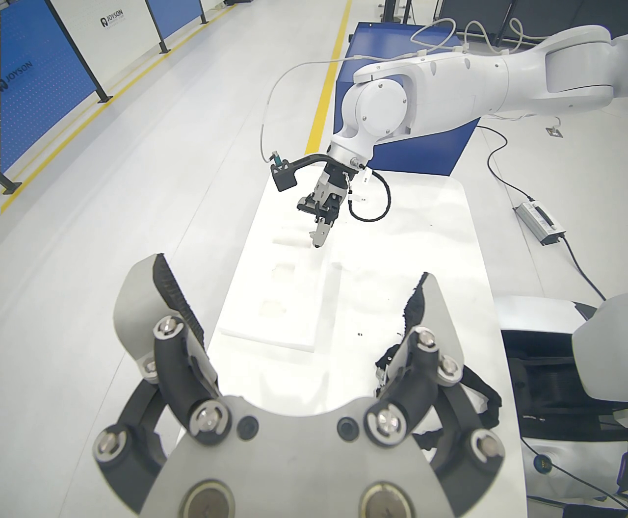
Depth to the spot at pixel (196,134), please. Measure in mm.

2023 millimetres

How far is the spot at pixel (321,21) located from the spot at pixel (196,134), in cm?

328.4 centimetres

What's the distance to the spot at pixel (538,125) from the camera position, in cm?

185.4 centimetres

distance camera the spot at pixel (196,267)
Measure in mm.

1328 millimetres

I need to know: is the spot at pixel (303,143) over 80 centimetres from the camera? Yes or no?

Yes

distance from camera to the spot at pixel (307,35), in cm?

315.2 centimetres

